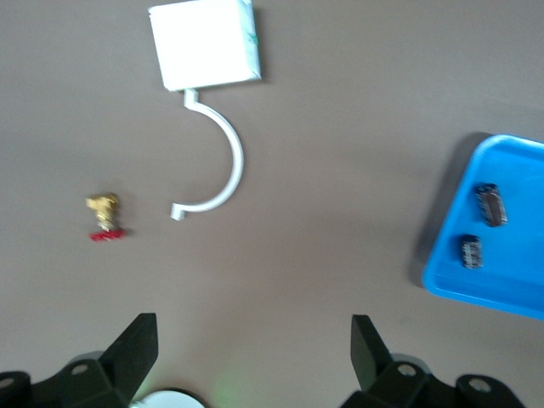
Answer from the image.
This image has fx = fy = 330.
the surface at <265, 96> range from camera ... 0.478 m
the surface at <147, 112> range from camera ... 0.494 m
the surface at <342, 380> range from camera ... 0.631 m
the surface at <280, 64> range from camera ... 0.464 m
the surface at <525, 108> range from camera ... 0.466 m
